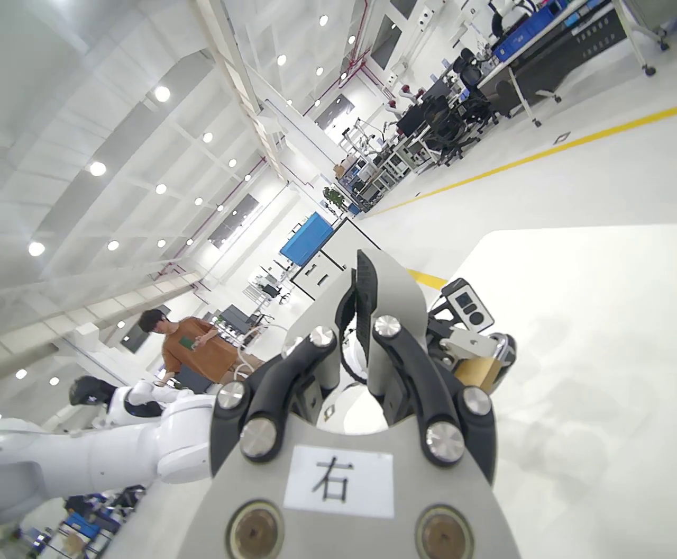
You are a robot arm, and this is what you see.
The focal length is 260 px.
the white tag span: 2.4 cm
